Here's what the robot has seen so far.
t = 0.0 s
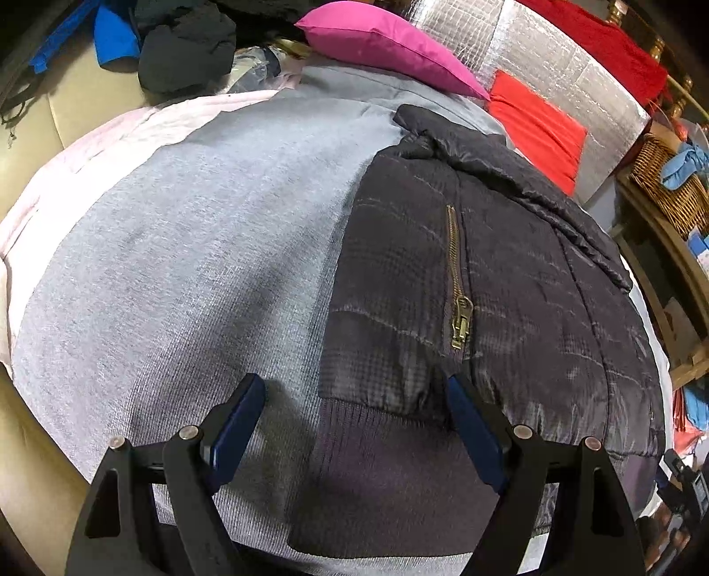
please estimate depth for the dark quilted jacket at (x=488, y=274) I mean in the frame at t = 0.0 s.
approximately 16.9 cm
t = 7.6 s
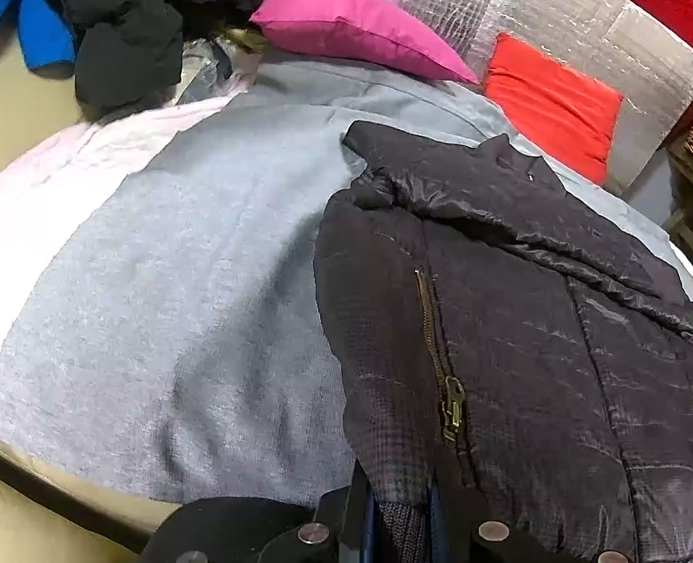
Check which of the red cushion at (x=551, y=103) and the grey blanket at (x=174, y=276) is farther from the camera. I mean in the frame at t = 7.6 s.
the red cushion
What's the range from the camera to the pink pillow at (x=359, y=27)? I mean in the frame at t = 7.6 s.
approximately 53.3 cm
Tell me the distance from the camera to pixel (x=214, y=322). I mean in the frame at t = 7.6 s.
approximately 24.9 cm
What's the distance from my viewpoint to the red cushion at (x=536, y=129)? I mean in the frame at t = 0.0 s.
approximately 60.2 cm
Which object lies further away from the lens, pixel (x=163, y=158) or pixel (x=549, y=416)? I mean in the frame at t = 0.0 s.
pixel (x=163, y=158)
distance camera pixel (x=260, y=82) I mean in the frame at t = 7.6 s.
approximately 61.5 cm
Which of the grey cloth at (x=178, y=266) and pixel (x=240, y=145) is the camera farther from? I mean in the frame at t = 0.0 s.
pixel (x=240, y=145)
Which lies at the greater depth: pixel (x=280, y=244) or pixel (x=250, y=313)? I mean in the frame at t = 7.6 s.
pixel (x=280, y=244)
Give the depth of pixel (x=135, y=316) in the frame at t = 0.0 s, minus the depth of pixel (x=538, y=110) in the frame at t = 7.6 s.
-75.6 cm
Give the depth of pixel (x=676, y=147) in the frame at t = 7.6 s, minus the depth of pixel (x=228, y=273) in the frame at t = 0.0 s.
73.9 cm
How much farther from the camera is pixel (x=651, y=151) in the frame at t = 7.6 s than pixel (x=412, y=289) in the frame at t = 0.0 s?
80.0 cm
